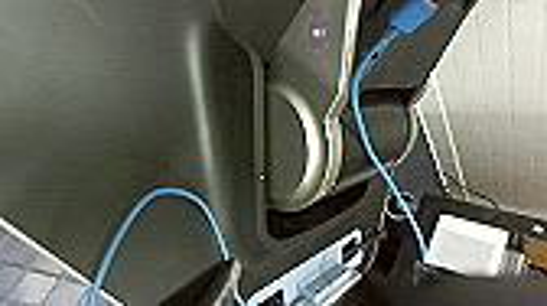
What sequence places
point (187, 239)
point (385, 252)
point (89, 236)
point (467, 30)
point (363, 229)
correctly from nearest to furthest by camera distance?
point (89, 236) → point (187, 239) → point (363, 229) → point (467, 30) → point (385, 252)

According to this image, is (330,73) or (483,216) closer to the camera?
(330,73)

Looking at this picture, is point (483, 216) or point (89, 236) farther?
point (483, 216)

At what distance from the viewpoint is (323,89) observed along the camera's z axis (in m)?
0.22

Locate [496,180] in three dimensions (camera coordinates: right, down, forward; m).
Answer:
(1.241, 0.106, 1.586)

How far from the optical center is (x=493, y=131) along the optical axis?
129.6cm

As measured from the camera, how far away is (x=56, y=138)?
0.604 feet

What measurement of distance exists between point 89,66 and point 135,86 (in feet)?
0.10

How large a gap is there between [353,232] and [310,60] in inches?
11.16

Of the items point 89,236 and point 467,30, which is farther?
point 467,30

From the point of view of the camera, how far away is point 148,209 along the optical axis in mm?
225

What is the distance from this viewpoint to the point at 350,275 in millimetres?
371

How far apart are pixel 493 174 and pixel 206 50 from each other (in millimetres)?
1822

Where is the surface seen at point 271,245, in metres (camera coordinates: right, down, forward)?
(0.002, 0.082, 0.282)

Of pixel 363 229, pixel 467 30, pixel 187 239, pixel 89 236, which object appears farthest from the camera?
pixel 467 30

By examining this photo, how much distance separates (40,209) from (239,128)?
14.7 centimetres

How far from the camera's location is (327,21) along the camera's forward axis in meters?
0.21

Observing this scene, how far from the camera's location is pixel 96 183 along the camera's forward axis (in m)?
0.20

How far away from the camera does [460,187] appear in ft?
5.88

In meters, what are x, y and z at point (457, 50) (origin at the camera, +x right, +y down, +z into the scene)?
(0.675, -0.399, 1.043)

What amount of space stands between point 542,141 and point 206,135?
1521 millimetres

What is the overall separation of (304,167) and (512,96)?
1261mm

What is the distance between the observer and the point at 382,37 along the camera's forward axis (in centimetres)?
20.1
